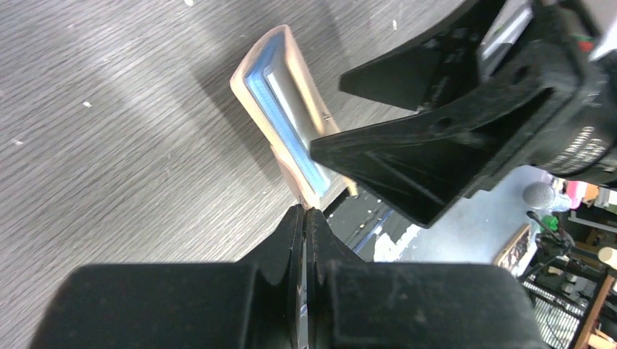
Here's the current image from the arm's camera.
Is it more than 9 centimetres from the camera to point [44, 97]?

Yes

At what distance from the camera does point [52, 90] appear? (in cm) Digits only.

15.2

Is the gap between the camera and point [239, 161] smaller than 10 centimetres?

No

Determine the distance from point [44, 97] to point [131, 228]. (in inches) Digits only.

3.3

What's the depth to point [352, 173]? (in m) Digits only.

0.182

